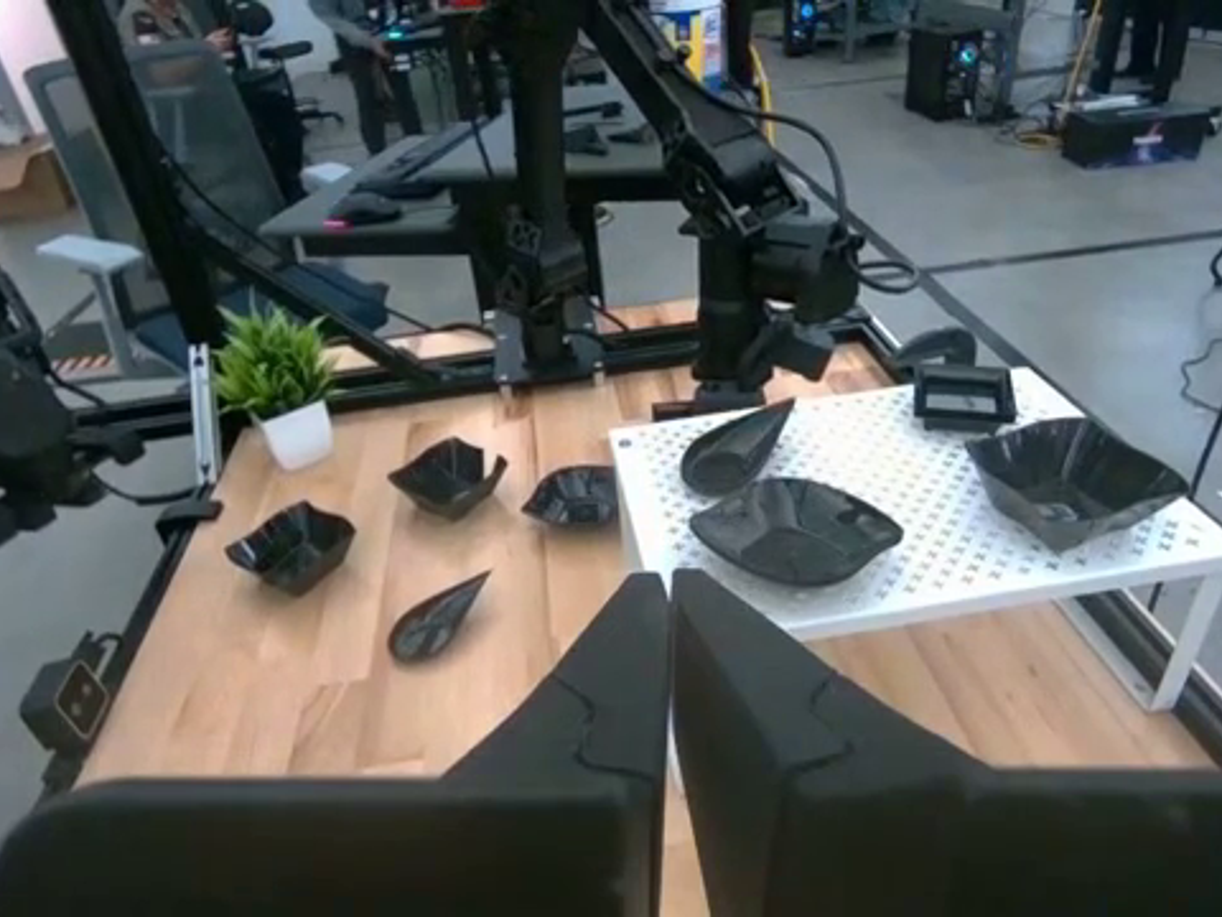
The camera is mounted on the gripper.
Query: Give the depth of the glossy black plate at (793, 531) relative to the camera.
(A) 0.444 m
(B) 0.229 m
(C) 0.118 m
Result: A
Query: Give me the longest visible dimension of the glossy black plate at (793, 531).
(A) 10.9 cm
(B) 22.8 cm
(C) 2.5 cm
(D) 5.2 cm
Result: A
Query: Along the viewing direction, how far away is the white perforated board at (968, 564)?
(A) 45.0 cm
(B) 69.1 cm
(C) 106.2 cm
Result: A
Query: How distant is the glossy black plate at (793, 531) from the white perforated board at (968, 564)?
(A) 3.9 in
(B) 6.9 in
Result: A
